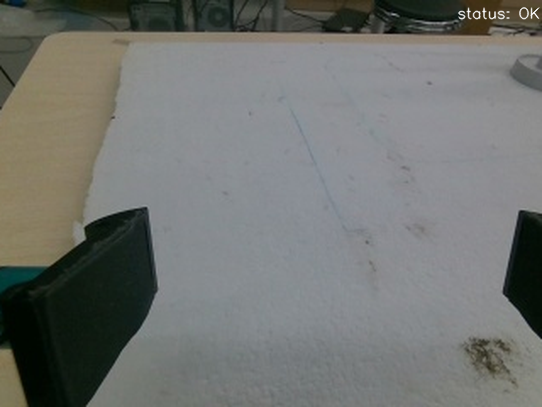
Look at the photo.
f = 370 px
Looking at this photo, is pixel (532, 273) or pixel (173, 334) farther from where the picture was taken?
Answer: pixel (173, 334)
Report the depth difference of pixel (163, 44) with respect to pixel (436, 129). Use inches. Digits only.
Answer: 3.5
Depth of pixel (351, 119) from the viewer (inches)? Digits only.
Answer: 11.9
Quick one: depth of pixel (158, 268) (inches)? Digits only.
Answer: 7.1
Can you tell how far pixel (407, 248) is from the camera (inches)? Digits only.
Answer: 7.9
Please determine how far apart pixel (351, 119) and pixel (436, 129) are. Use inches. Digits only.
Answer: 2.8
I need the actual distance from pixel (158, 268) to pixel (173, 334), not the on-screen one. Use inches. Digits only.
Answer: 1.4
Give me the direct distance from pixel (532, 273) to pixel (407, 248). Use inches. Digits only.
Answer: 4.7
